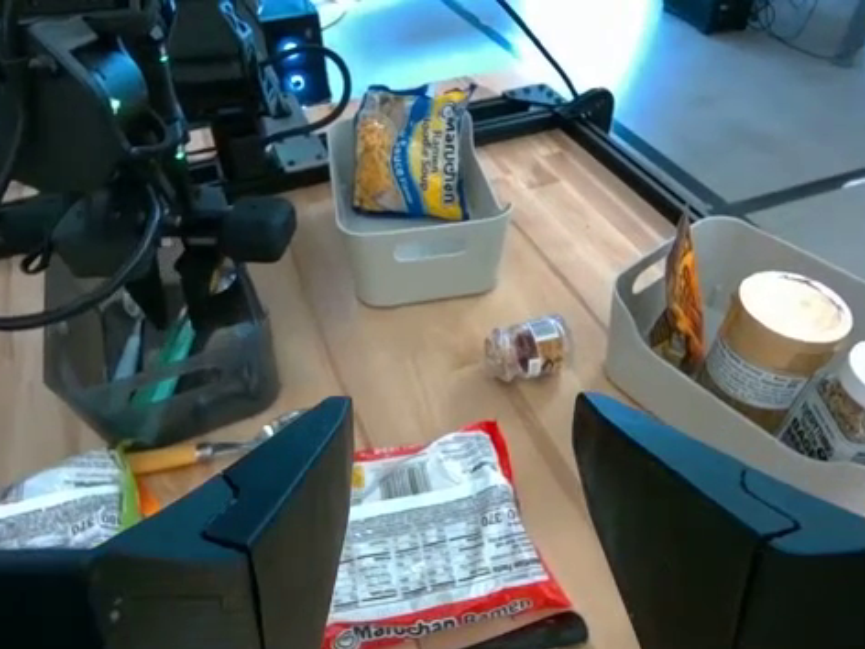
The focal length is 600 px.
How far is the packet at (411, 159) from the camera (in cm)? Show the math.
Actual size ≈ 11.4 cm
Edges: (410, 214), (413, 89)
Size in the image = √((413 - 410)² + (214 - 89)²) = 125 px
Depth = focal length × actual size / size in the image = 600 × 11.4 / 125 = 54.7 cm
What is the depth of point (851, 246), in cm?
184.5
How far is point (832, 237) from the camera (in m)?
1.878
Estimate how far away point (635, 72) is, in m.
2.803
